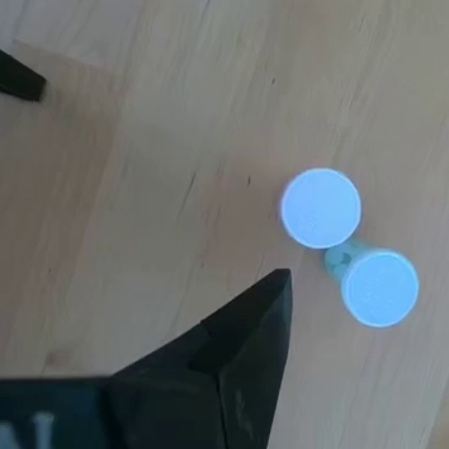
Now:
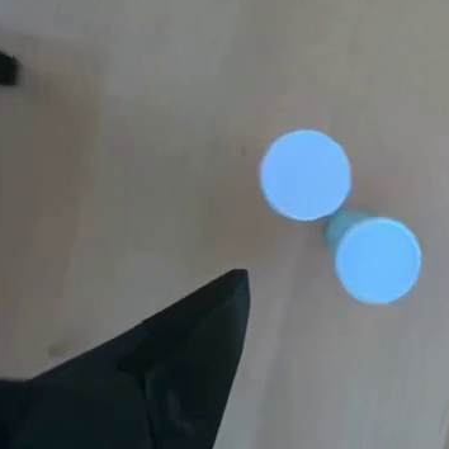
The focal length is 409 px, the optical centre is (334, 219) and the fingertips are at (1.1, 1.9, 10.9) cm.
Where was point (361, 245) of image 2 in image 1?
[368, 274]
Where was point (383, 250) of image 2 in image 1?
[387, 280]
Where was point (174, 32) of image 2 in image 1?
[196, 64]
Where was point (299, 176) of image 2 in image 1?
[316, 209]
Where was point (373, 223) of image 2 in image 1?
[379, 255]
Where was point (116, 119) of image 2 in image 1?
[133, 141]
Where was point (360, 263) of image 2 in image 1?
[366, 290]
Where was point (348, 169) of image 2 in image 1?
[359, 205]
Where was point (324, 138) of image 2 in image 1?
[339, 177]
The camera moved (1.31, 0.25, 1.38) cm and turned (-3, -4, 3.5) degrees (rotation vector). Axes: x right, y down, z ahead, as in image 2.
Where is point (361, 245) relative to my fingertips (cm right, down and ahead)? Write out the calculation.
Match in image 1: (368, 274)
Lens distortion: small
With the camera's turn undone = (368, 274) rotated by (3, 4, -3.5) degrees = (399, 250)
Parallax in x = 399 - 361 = 38 px
Pixels from centre = 399 - 334 = 65 px
Depth = (focal length * move right - pixels from centre * move ahead) / parallax = (409 * 1.31 - 65 * 1.38) / 38 = (535.79 - 89.7) / 38 = 446.09 / 38 = 11.7 cm
Right of the camera = (x - centre x) * depth / focal length = (361 - 334) * 11.7 / 409 = 0.8 cm
Down from the camera = (y - centre y) * depth / focal length = (245 - 219) * 11.7 / 409 = 0.7 cm
Offset = (right, down, depth) - fingertips = (0.8, 0.7, 11.7) - (1.1, 1.9, 10.9) = (-0.3, -1.2, 0.8) cm
Would the fingertips close on that exact spot? maybe
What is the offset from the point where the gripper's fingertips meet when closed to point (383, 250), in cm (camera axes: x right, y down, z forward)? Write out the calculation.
Match in image 1: (387, 280)
Lens distortion: small
With the camera's turn undone = (387, 280) rotated by (3, 4, -3.5) degrees = (419, 255)
Parallax in x = 419 - 383 = 36 px
Pixels from centre = 419 - 334 = 85 px
Depth = (focal length * move right - pixels from centre * move ahead) / parallax = (409 * 1.31 - 85 * 1.38) / 36 = (535.79 - 117.3) / 36 = 418.49 / 36 = 11.6 cm
Right of the camera = (x - centre x) * depth / focal length = (383 - 334) * 11.6 / 409 = 1.4 cm
Down from the camera = (y - centre y) * depth / focal length = (250 - 219) * 11.6 / 409 = 0.9 cm
Offset = (right, down, depth) - fingertips = (1.4, 0.9, 11.6) - (1.1, 1.9, 10.9) = (0.3, -1.0, 0.7) cm
Would the fingertips close on that exact spot? maybe
